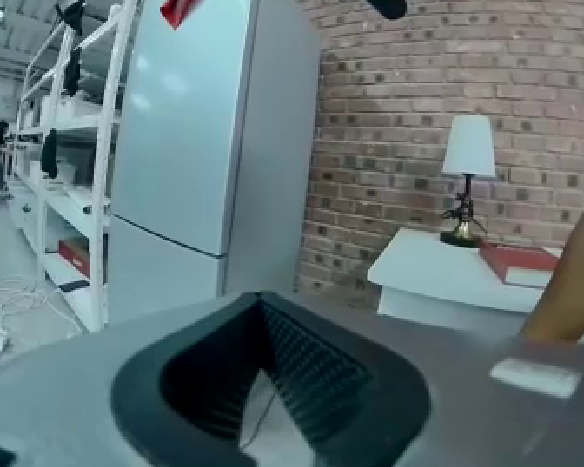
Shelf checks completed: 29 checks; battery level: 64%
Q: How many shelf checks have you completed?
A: 29 checks
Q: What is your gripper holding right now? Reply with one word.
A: Nothing
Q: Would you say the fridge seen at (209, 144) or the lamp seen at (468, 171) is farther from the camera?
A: The lamp.
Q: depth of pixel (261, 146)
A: 67 cm.
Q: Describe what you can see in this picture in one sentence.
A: A tall silver-grey fridge stands by a brick wall, with white shelving to its left and a white table holding a lamp and a red book-like object to its right, seen past the dark gripper in the foreground.
